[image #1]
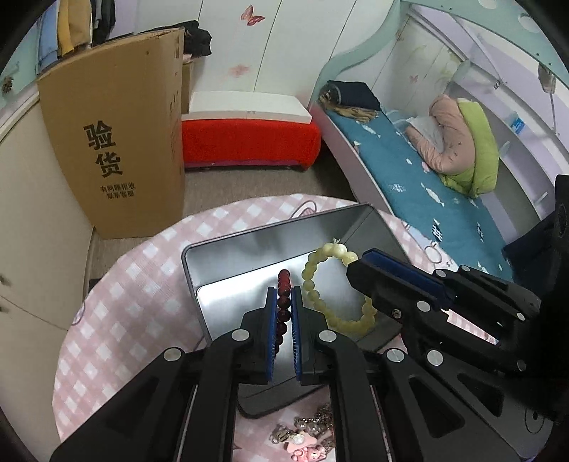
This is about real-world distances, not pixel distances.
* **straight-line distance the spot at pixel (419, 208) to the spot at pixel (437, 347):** 92.4 cm
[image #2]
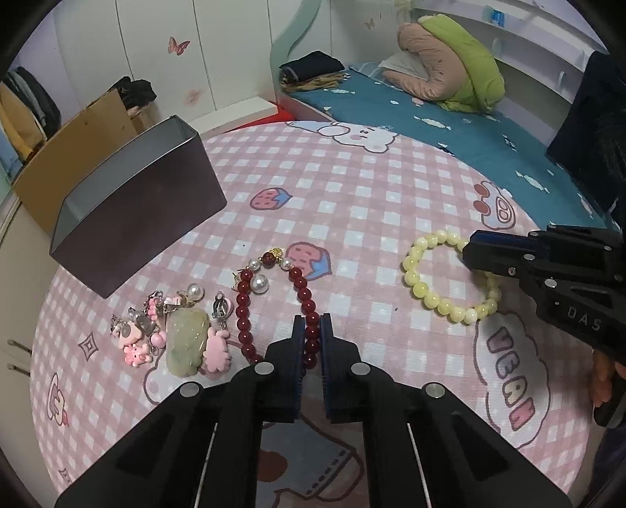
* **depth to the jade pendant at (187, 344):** 11.9 cm
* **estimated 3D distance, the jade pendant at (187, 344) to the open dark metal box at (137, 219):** 9.4 cm
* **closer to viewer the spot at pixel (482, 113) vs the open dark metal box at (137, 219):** The open dark metal box at (137, 219)
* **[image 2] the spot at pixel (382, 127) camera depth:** 79.8 cm
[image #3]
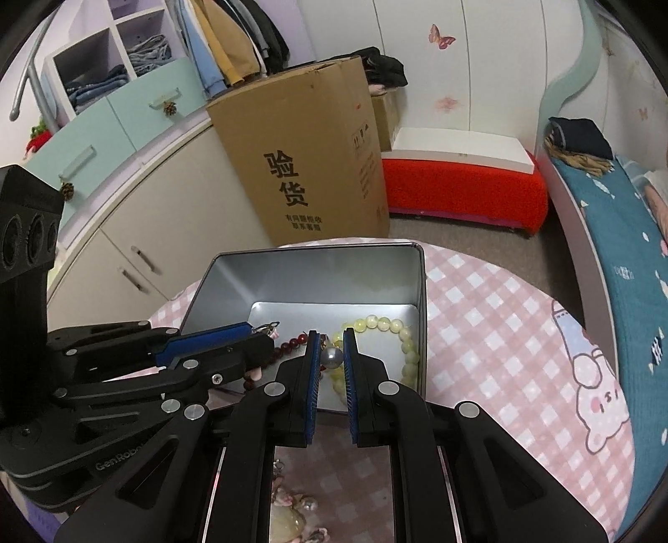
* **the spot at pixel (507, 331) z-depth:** 15.5 cm
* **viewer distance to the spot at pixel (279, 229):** 104.8 cm
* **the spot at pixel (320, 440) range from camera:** 14.6 cm
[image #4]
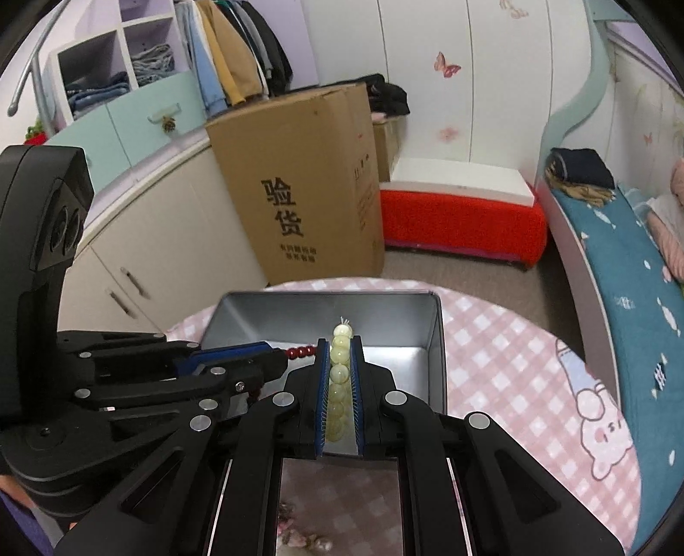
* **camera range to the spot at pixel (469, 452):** 5.5 cm
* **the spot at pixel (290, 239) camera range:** 92.5 cm
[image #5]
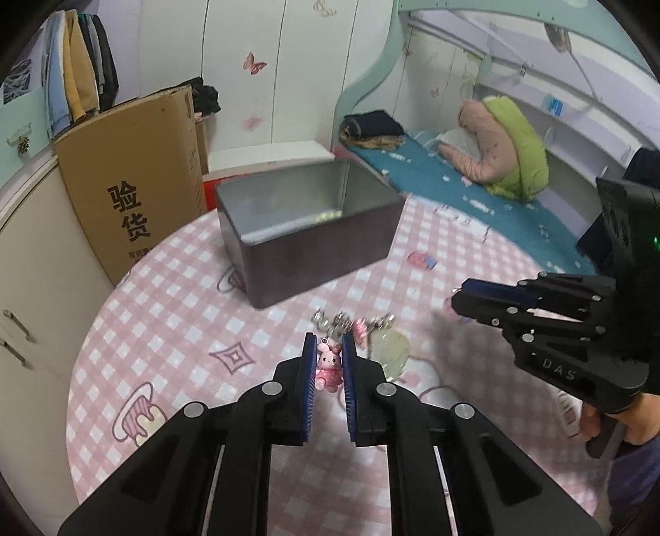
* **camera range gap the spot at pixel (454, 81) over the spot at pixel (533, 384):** 114.8 cm
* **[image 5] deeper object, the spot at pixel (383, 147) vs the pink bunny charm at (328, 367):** The spot at pixel (383, 147)
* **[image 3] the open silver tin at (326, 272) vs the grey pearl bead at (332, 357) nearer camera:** The grey pearl bead
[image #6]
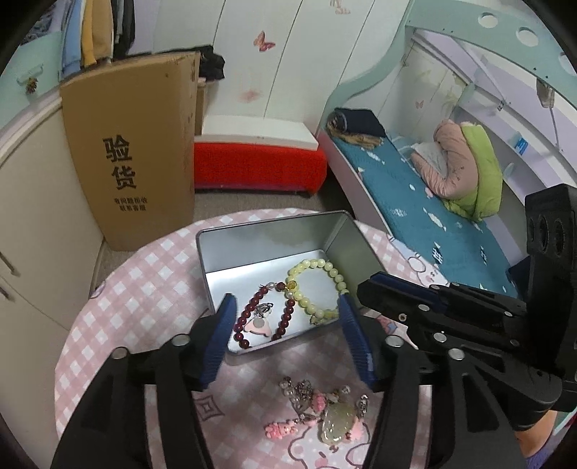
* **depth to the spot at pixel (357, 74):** 109.0 cm
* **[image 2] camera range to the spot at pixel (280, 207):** 18.1 cm
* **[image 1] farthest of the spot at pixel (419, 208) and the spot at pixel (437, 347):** The spot at pixel (419, 208)
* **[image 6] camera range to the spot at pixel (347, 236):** 22.0 cm
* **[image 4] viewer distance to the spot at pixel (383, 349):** 19.9 cm
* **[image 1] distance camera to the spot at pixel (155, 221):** 83.9 cm
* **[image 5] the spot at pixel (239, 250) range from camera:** 15.9 cm
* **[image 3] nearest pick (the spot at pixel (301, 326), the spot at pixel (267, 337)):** The spot at pixel (267, 337)
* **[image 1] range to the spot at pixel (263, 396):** 12.9 cm
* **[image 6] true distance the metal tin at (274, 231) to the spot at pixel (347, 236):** 7.6 cm
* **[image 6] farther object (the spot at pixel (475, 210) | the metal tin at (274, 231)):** The spot at pixel (475, 210)
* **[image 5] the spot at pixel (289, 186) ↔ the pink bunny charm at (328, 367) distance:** 18.6 cm
